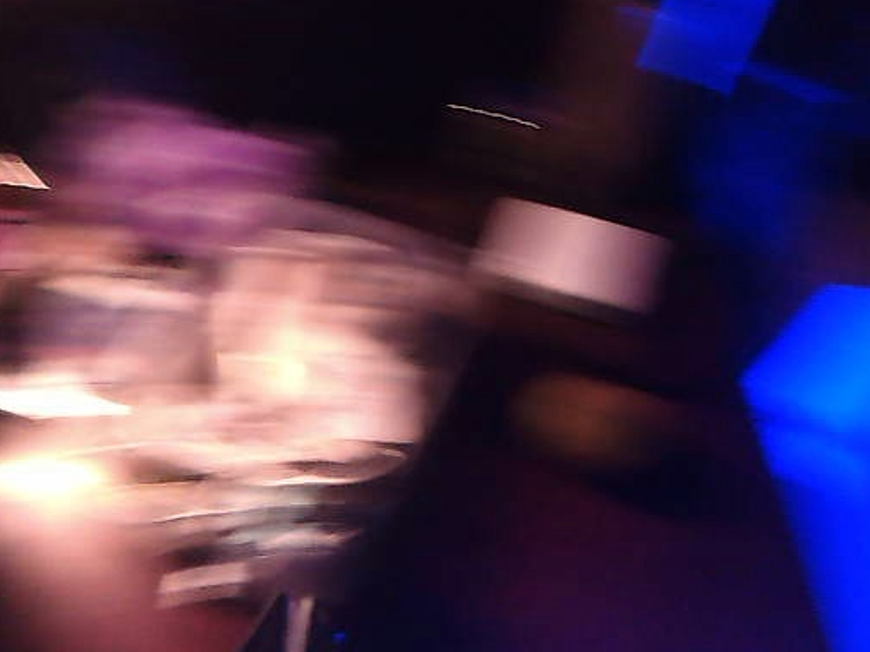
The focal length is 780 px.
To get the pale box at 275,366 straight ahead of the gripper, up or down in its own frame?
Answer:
Move the gripper down.
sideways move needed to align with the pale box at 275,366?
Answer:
That's 5.2 cm left.
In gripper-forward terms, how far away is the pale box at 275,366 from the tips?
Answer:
Estimated 31.8 cm.
